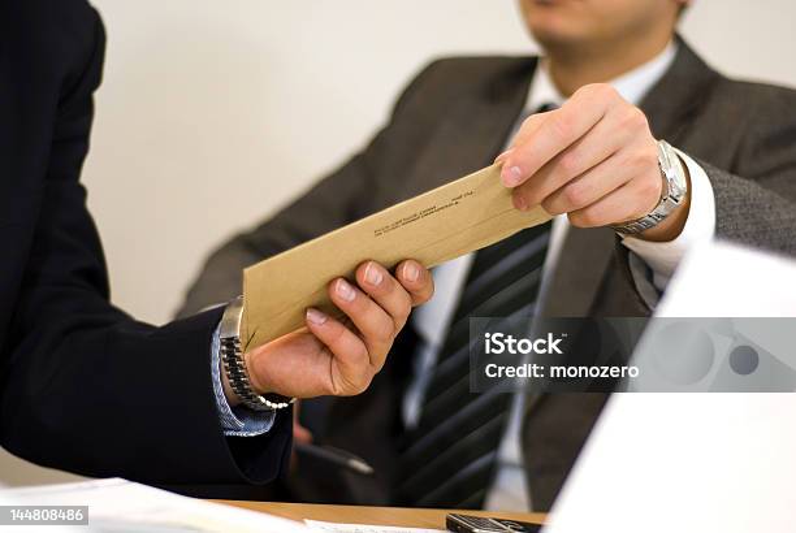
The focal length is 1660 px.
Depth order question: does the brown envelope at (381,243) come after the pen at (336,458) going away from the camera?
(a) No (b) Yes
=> (a)
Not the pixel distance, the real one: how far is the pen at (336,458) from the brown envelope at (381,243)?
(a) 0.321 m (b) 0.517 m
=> (b)
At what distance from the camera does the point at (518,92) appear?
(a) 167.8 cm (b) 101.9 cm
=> (a)
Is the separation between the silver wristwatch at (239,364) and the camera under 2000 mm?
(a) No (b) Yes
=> (b)
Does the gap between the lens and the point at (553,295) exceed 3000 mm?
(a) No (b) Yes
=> (a)
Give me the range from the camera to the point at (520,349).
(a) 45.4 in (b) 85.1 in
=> (a)
